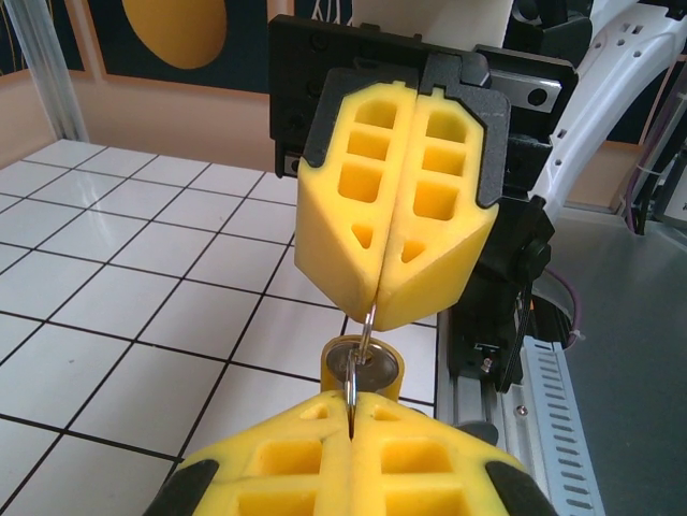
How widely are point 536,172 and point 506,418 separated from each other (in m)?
0.30

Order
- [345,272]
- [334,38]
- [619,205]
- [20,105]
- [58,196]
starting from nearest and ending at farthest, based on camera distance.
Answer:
[345,272]
[334,38]
[58,196]
[619,205]
[20,105]

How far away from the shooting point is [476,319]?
0.45 metres

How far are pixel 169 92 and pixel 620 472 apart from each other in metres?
0.82

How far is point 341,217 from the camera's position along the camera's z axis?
3.88 inches

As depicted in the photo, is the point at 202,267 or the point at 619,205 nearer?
the point at 202,267

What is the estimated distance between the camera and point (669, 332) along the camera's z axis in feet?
1.58

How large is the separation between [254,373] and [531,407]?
0.853 feet

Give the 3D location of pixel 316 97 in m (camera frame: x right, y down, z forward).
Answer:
(-0.009, -0.056, 0.145)

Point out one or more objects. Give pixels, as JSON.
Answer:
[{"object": "keyring", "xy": [364, 340]}]

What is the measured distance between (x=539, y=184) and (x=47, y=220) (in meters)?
0.61

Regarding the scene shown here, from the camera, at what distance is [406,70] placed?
128 millimetres

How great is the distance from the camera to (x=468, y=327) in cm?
44.7

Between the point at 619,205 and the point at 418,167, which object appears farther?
the point at 619,205

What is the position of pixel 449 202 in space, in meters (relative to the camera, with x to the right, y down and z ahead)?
(0.027, -0.015, 0.107)

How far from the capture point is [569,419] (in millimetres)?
384

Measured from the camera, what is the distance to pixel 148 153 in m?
0.76

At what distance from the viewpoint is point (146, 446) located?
0.34 meters
